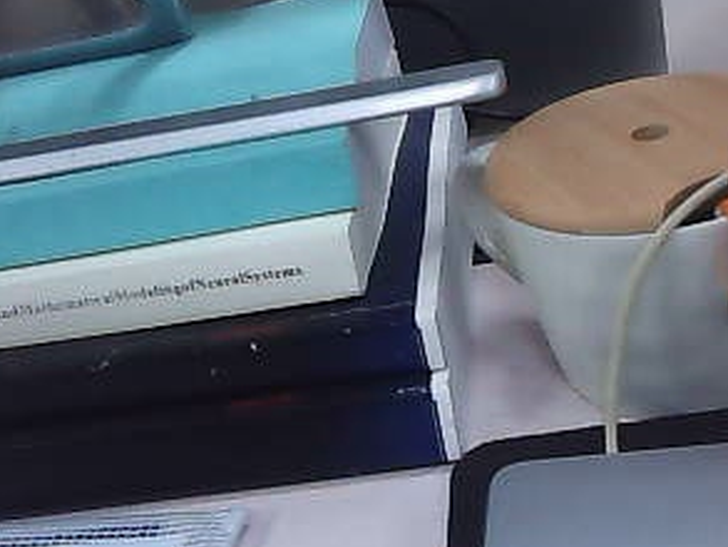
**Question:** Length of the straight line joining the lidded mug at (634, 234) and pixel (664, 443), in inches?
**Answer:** 2.7 inches or so.

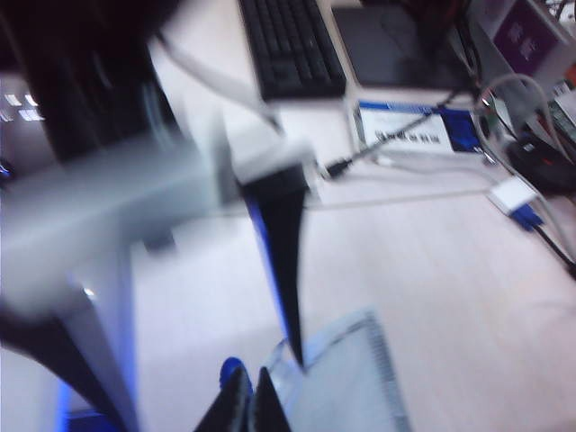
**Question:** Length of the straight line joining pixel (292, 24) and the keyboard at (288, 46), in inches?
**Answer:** 2.5 inches or so.

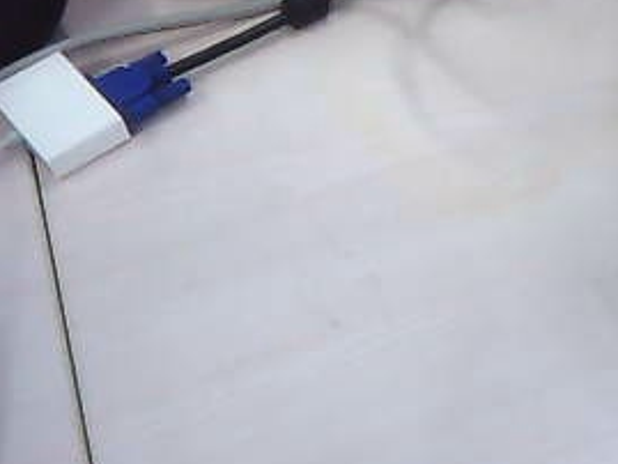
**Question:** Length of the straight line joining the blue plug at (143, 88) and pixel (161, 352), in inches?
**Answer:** 5.6 inches or so.

